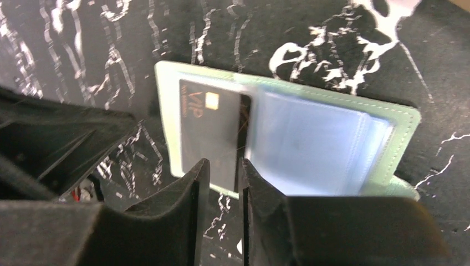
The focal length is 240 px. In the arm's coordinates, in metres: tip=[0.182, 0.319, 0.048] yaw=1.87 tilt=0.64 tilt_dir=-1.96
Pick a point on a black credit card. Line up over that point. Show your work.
Black credit card: at (214, 106)
Spot straight below the gripper: (241, 146)
Error right in the image ≈ -0.020 m
Error up in the image ≈ 0.026 m
Image right, in the arm's axes = (cos(yaw), sin(yaw)) = (cos(1.87), sin(1.87)) = (-0.295, 0.956)
Image up, in the arm's axes = (-sin(yaw), cos(yaw)) = (-0.956, -0.295)
Move = error right × image right + error up × image up = -0.020 × (-0.295, 0.956) + 0.026 × (-0.956, -0.295) = (-0.019, -0.027) m
Target = tip + move = (0.182, 0.319) + (-0.019, -0.027) = (0.163, 0.292) m
Distance to move = √((-0.019)² + (-0.027)²) = 0.033 m
Lined up already (within 0.02 m)? 0.033 ≥ 0.02, so no
